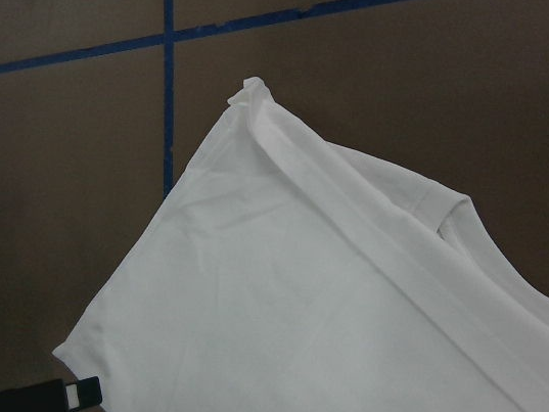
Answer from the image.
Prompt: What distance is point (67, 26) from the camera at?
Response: 463 millimetres.

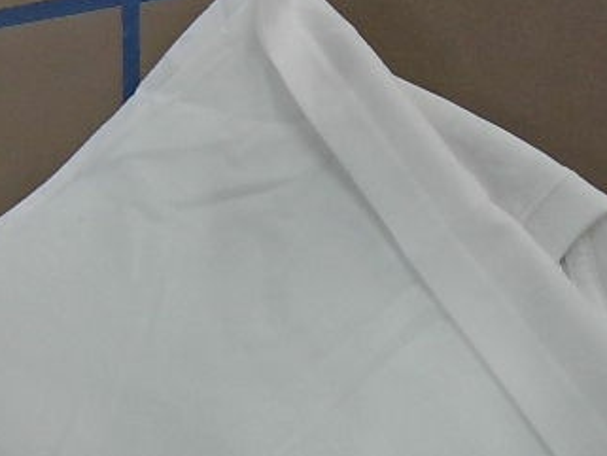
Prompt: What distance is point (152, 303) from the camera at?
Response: 396 millimetres.

